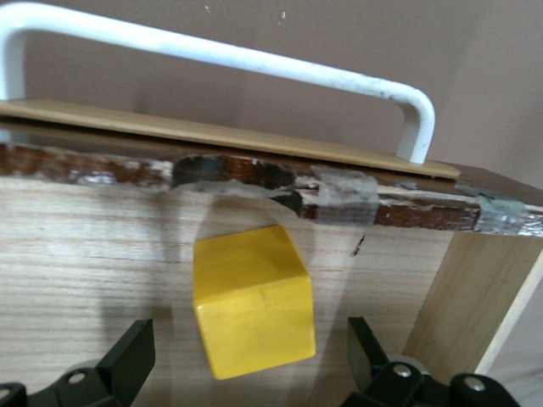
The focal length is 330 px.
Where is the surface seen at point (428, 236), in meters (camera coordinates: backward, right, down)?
(-0.199, 0.094, 0.020)

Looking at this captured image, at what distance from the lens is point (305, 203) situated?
0.331ft

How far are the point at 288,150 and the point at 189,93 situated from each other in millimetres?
163

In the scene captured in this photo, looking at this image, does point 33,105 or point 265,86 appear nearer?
point 33,105

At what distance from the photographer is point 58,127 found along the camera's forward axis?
9.8 cm

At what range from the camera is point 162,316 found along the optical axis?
0.612ft

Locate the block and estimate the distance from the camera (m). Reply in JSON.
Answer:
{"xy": [255, 300], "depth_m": 0.134}

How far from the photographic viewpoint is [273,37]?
243 millimetres

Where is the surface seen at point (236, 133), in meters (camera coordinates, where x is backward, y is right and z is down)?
(-0.124, -0.014, -0.027)

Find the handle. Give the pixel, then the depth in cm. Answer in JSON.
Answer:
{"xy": [213, 51], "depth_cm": 10.7}

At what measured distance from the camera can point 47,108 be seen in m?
0.101

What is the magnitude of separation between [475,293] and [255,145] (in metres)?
0.155

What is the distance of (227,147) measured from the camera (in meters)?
0.110

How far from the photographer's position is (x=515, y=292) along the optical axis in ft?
0.528

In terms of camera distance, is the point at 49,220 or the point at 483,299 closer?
the point at 49,220

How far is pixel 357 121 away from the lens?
0.285 metres

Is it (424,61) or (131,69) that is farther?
(424,61)

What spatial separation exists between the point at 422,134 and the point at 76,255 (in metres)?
0.171
